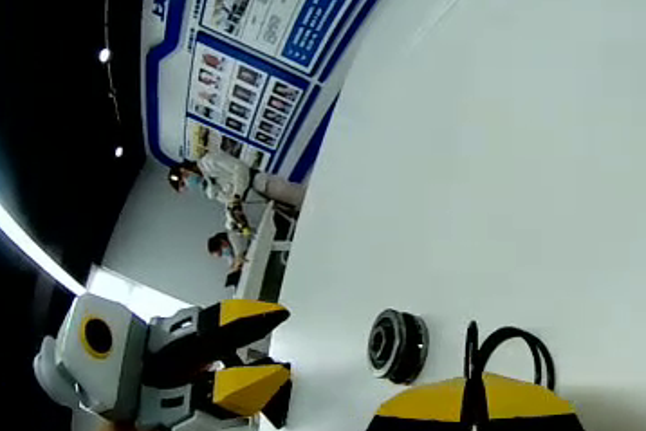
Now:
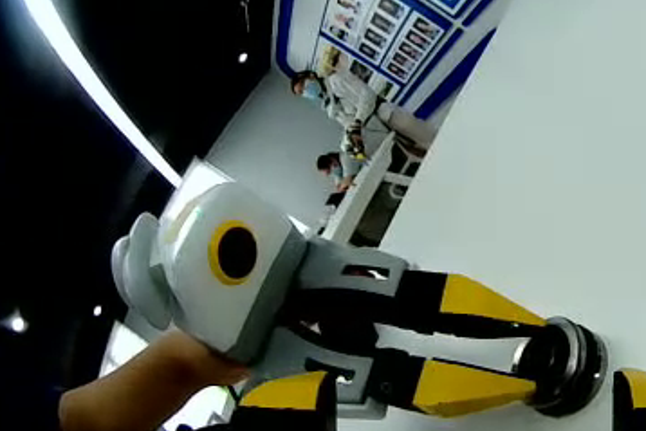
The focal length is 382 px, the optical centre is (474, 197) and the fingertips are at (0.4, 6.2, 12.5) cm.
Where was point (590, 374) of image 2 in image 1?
[414, 345]
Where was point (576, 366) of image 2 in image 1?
[400, 341]
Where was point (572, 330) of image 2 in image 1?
[395, 316]
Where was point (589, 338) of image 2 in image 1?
[408, 319]
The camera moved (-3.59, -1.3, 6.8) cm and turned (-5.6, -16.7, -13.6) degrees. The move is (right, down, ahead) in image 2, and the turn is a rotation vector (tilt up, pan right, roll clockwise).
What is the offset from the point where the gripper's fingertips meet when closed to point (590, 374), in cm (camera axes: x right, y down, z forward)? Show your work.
In image 1: (414, 345)
Lens distortion: too large to triangulate
Estimated depth: about 13.3 cm
Right of the camera: about 4.5 cm
Down from the camera: about 6.9 cm
Offset = (right, down, depth) - fingertips = (4.5, 6.9, 13.3) - (0.4, 6.2, 12.5) = (4.1, 0.7, 0.8) cm
Would the fingertips close on that exact spot? maybe
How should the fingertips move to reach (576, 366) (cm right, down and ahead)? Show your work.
In image 1: (400, 341)
Lens distortion: too large to triangulate
Estimated depth: about 13.3 cm
Right of the camera: about 3.9 cm
Down from the camera: about 6.5 cm
Offset = (right, down, depth) - fingertips = (3.9, 6.5, 13.3) - (0.4, 6.2, 12.5) = (3.5, 0.3, 0.8) cm
Would the fingertips close on that exact spot? maybe
